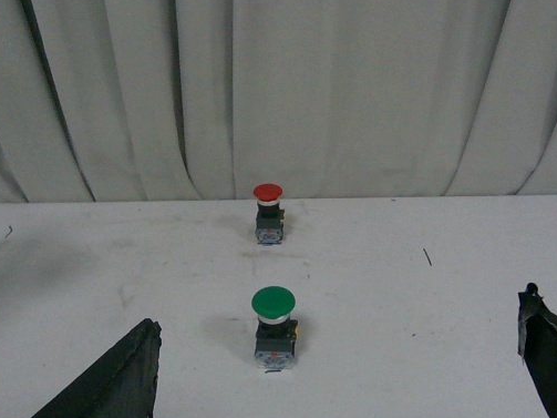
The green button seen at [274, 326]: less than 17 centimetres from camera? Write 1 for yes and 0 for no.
0
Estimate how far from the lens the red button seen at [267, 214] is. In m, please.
0.572 metres
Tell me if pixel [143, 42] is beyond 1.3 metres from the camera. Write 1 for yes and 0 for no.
0
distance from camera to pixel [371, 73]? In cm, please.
58.2 centimetres
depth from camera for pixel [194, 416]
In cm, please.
37.2 centimetres
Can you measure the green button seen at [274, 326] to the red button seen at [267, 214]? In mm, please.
214 millimetres
